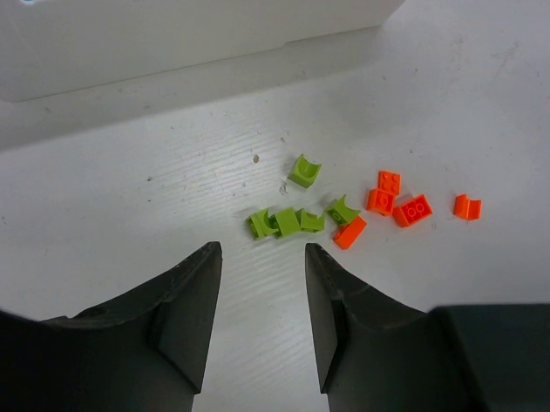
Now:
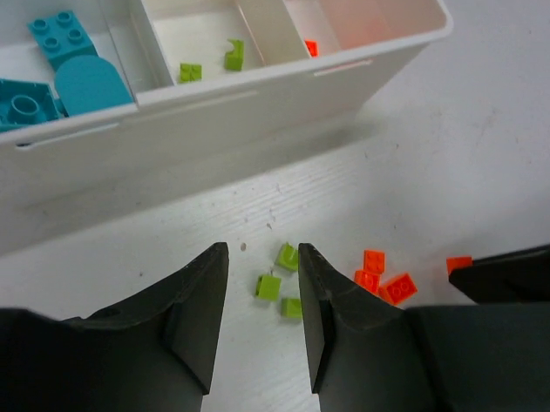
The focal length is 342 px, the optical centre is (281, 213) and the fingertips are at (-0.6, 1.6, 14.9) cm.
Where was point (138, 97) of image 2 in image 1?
out of view
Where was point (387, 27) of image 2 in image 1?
out of view
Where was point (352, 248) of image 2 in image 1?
[367, 168]
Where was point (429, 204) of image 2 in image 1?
[446, 131]
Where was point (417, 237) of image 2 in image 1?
[432, 162]
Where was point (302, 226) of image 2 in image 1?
[316, 143]
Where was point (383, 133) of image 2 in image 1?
[402, 56]
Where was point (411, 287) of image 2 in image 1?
[426, 209]
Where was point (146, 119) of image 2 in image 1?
out of view
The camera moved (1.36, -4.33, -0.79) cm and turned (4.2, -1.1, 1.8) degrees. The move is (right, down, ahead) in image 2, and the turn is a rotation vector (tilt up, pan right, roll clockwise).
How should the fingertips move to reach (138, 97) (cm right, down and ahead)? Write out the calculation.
Match in image 1: out of view, so can't triangulate
Depth ≈ 15.4 cm
Right of the camera = (x − centre x) × depth ÷ focal length = (138 − 281) × 15.4 ÷ 342 = -6.4 cm
Down from the camera = (y − centre y) × depth ÷ focal length = (97 − 213) × 15.4 ÷ 342 = -5.2 cm
Offset = (right, down, depth) − fingertips = (-6.4, -5.2, 15.4) − (-0.6, 1.6, 14.9) = (-5.8, -6.8, 0.5) cm
Between the fingers? no
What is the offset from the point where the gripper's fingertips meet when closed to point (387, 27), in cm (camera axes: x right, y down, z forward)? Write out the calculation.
Match in image 1: out of view, so can't triangulate
Depth ≈ 25.4 cm
Right of the camera ≈ 8.0 cm
Down from the camera ≈ -14.0 cm
Offset = (right, down, depth) − fingertips = (8.0, -14.0, 25.4) − (-0.6, 1.6, 14.9) = (8.6, -15.6, 10.5) cm
Between the fingers? no
